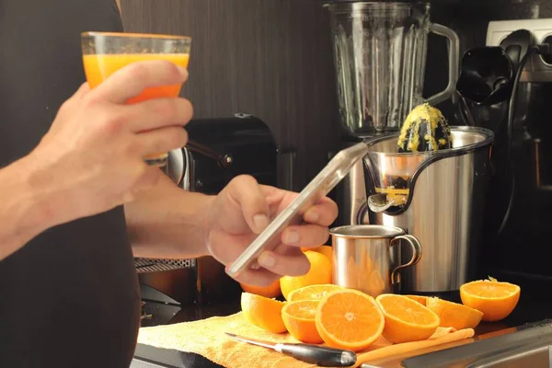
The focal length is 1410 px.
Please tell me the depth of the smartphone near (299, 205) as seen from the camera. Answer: around 1.16 meters
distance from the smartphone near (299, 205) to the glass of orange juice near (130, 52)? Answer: around 0.20 meters
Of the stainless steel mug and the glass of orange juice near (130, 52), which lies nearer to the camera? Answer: the glass of orange juice
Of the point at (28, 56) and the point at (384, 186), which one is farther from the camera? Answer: the point at (384, 186)
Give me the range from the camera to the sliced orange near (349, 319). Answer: around 1.50 meters
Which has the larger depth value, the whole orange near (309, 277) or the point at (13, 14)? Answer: the whole orange near (309, 277)
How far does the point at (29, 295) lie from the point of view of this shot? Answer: around 1.23 meters
